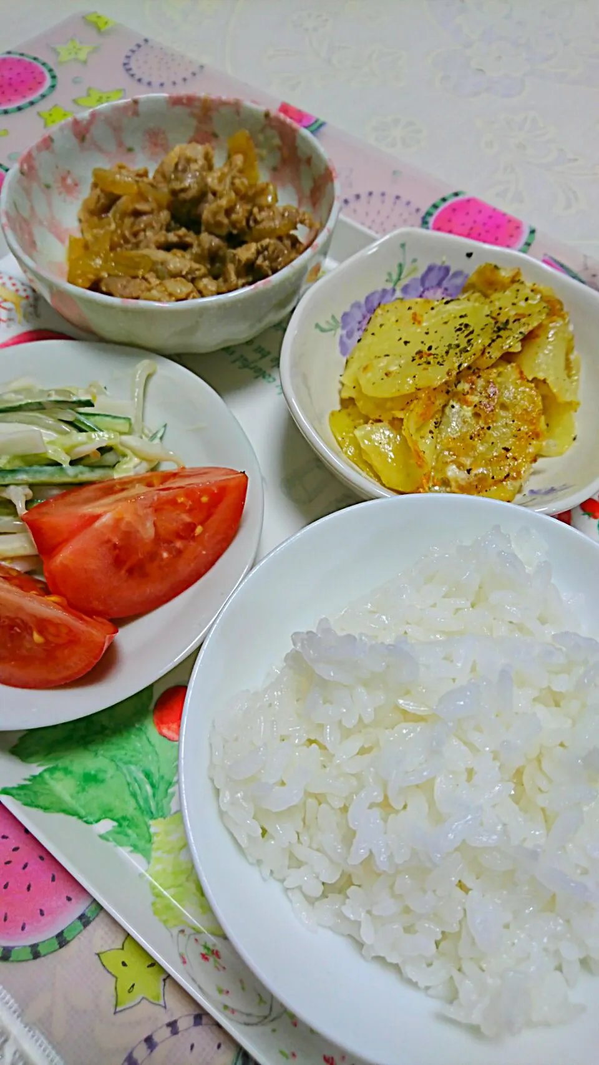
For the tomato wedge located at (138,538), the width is 4.0 centimeters.
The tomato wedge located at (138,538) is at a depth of 28.6 centimeters.
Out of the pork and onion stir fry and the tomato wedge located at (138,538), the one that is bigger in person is the pork and onion stir fry.
